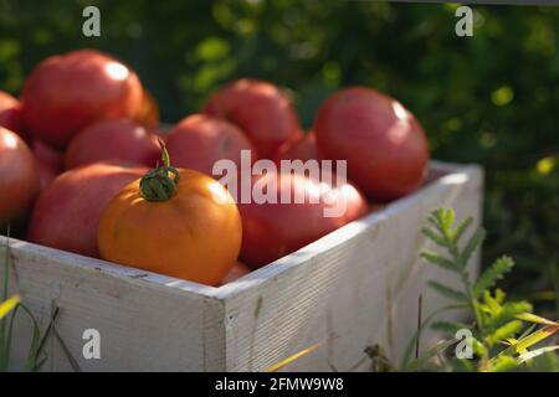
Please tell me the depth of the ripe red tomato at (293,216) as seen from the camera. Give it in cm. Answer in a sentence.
It's roughly 82.3 centimeters from the lens.
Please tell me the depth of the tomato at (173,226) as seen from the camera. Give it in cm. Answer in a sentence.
It's roughly 73.3 centimeters from the lens.
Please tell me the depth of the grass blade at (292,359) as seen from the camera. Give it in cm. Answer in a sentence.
It's roughly 74.9 centimeters from the lens.
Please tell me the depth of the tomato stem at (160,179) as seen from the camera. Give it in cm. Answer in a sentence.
It's roughly 73.2 centimeters from the lens.
